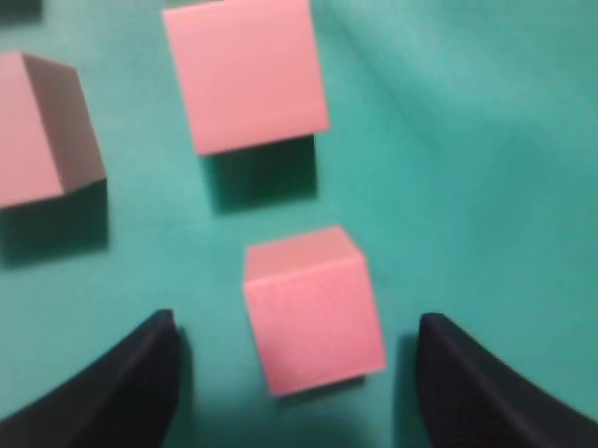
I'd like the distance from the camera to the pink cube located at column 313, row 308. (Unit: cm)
about 10.9cm

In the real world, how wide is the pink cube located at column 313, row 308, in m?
about 0.030m

